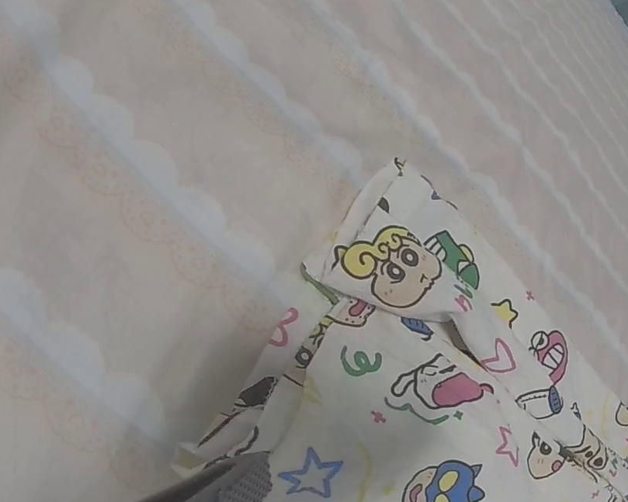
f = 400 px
**Question:** Is the spot at pixel [373, 457] less than 0.3 meters from the camera? Reply YES or NO.
**Answer:** YES

**Question:** Verify: the spot at pixel [529, 209] has smaller depth from the camera than the spot at pixel [464, 361]. Reply YES or NO.
**Answer:** NO

**Question:** Could you estimate how far the spot at pixel [429, 105] is from the camera? (Unit: metres)
**Answer:** 0.272 meters

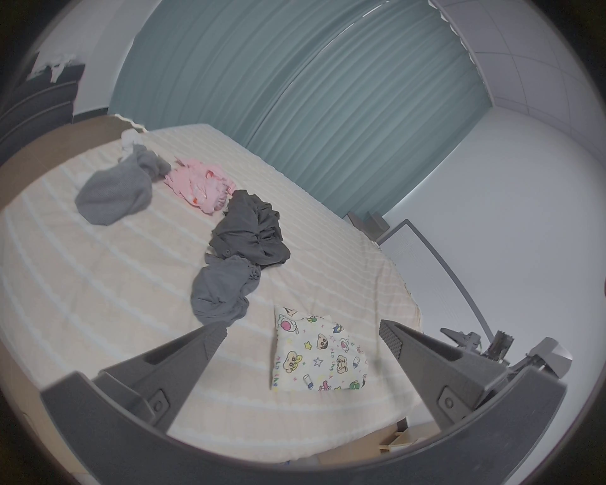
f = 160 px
**Question:** Is the spot at pixel [410, 258] less than 0.68 meters from the camera? Reply YES or NO.
**Answer:** NO

**Question:** Verify: the spot at pixel [288, 166] has smaller depth from the camera than the spot at pixel [316, 116]. Reply YES or NO.
**Answer:** NO

**Question:** Could you estimate how far the spot at pixel [421, 206] is from the camera? (Unit: metres)
**Answer:** 1.477 meters

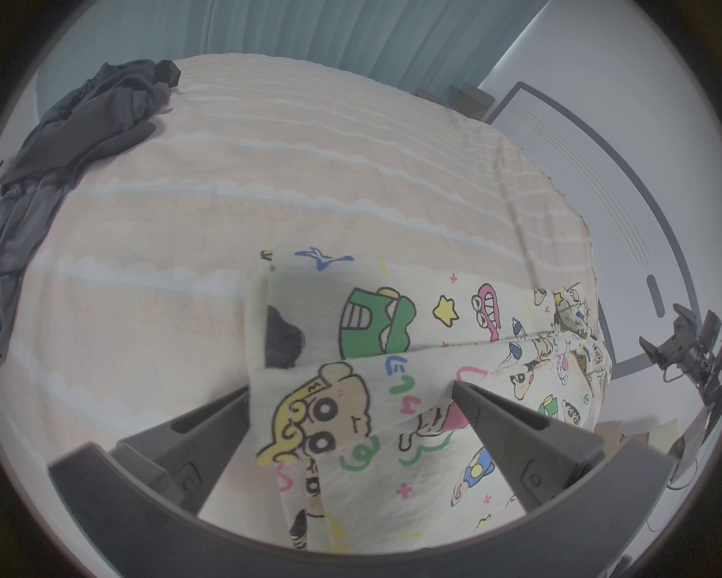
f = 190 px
**Question:** Is the spot at pixel [263, 366] less than 0.03 meters from the camera? Reply YES or NO.
**Answer:** NO

**Question:** Verify: the spot at pixel [228, 184] has smaller depth from the camera than the spot at pixel [353, 335]. Reply YES or NO.
**Answer:** NO

**Question:** Could you estimate how far the spot at pixel [230, 177] is from the camera? (Unit: metres)
**Answer:** 0.122 meters

